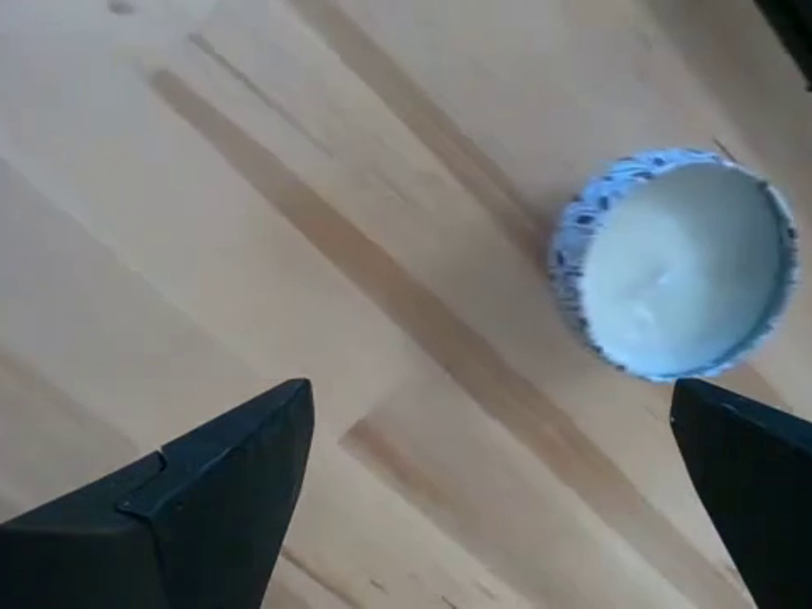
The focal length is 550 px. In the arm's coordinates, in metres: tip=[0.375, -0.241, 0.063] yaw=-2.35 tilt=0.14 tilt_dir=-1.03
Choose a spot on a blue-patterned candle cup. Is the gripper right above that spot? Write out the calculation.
Blue-patterned candle cup: pixel (672, 263)
Spot straight below the gripper: (478, 315)
Error right in the image ≈ 0.049 m
Error up in the image ≈ 0.020 m
Image right, in the arm's axes = (cos(yaw), sin(yaw)) = (cos(-2.35), sin(-2.35)) = (-0.703, -0.711)
Image up, in the arm's axes = (-sin(yaw), cos(yaw)) = (0.711, -0.703)
Move = error right · image right + error up · image up = 0.049 · (-0.703, -0.711) + 0.020 · (0.711, -0.703) = (-0.020, -0.049) m
New position = tip + move = (0.375, -0.241) + (-0.020, -0.049) = (0.355, -0.290) m
Distance to move = √((-0.020)² + (-0.049)²) = 0.053 m
Lined up (within 0.02 m)? 0.053 ≥ 0.02, so no
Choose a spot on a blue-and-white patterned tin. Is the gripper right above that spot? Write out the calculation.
Blue-and-white patterned tin: pixel (635, 170)
Spot straight below the gripper: (478, 315)
Error right in the image ≈ 0.036 m
Error up in the image ≈ 0.045 m
Image right, in the arm's axes = (cos(yaw), sin(yaw)) = (cos(-2.35), sin(-2.35)) = (-0.703, -0.711)
Image up, in the arm's axes = (-sin(yaw), cos(yaw)) = (0.711, -0.703)
Move = error right · image right + error up · image up = 0.036 · (-0.703, -0.711) + 0.045 · (0.711, -0.703) = (0.007, -0.057) m
New position = tip + move = (0.375, -0.241) + (0.007, -0.057) = (0.382, -0.298) m
Distance to move = √(0.007² + (-0.057)²) = 0.057 m
Lined up (within 0.02 m)? 0.057 ≥ 0.02, so no
